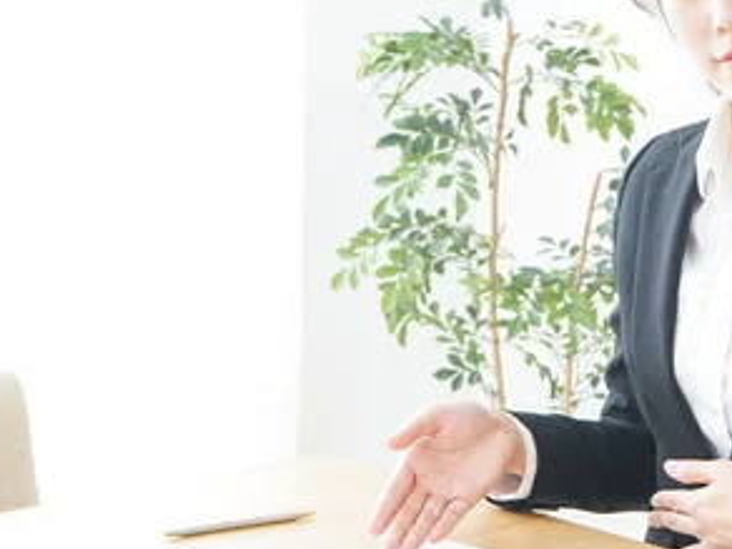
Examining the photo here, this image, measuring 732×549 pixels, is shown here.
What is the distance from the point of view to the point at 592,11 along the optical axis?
12.5ft

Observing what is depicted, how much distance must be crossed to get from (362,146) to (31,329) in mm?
932

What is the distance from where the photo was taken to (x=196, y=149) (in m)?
3.44

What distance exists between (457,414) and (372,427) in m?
2.33

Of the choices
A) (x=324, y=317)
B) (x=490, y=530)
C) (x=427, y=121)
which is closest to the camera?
(x=490, y=530)

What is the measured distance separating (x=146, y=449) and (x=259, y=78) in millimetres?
767

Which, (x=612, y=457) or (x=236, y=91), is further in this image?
(x=236, y=91)

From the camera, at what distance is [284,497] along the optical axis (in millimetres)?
1735

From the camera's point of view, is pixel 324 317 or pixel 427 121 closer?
pixel 427 121

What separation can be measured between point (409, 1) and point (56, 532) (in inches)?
96.6

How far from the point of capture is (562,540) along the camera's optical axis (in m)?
1.57

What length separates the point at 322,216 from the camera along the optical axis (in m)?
3.78

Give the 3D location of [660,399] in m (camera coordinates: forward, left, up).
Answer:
(1.70, -0.29, -0.12)

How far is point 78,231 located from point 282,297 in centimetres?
49

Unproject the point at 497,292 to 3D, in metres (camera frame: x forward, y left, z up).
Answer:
(3.25, -0.25, -0.03)

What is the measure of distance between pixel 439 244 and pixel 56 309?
0.71m

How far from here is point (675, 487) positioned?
1.75 m

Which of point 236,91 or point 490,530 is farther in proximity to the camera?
point 236,91

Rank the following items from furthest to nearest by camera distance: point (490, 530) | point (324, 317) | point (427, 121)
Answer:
point (324, 317) > point (427, 121) > point (490, 530)

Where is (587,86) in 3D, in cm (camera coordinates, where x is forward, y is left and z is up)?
(312, -40, 34)

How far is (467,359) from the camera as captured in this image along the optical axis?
3366 millimetres

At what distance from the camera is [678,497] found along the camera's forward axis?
5.02ft

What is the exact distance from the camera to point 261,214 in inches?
140
